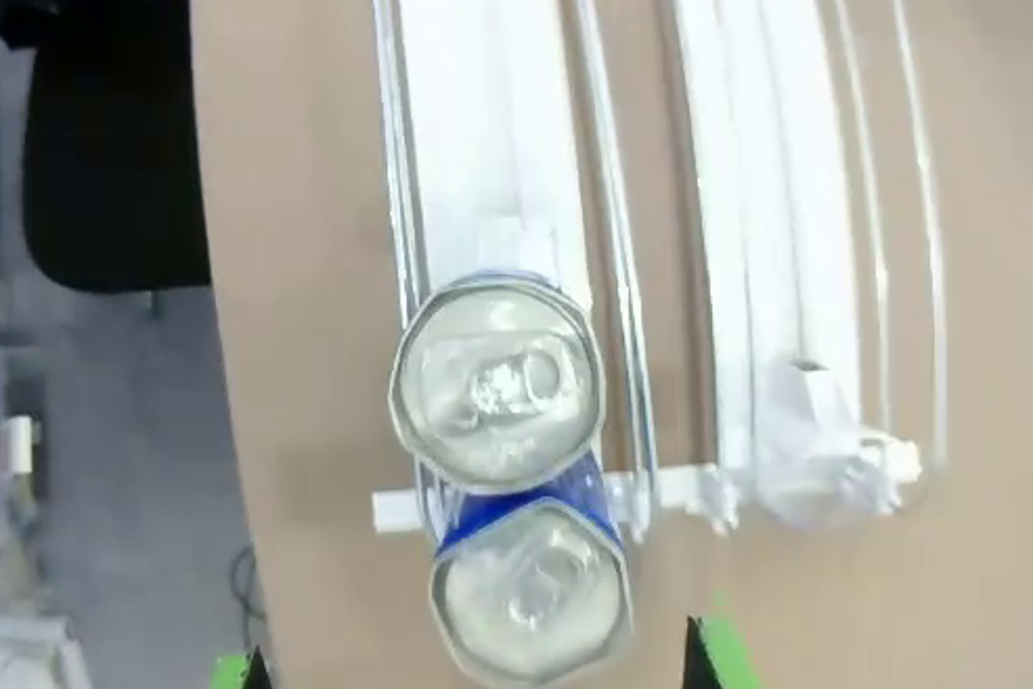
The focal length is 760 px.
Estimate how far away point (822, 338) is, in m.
0.297
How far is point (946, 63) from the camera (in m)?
0.271
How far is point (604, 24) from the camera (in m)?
0.285
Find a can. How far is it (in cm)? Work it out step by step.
Position in the image: (497, 384)
Endpoints: (496, 273), (496, 493)
Apparent size = 493 - 273 = 220 px
True size ~ 5.2 cm
Distance = focal length * true size / apparent size = 760 * 5.2 / 220 = 18.0 cm
